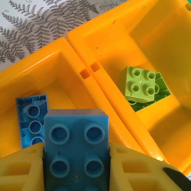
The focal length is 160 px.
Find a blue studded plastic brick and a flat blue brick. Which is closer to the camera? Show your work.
Blue studded plastic brick: pixel (75, 131), depth ≈ 7.3 cm
Flat blue brick: pixel (31, 117), depth ≈ 15.5 cm
Compare the depths: 7.3 < 15.5
Closer to the camera: blue studded plastic brick
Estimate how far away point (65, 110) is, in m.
0.08
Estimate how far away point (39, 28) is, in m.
0.20
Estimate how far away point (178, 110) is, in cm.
20.8
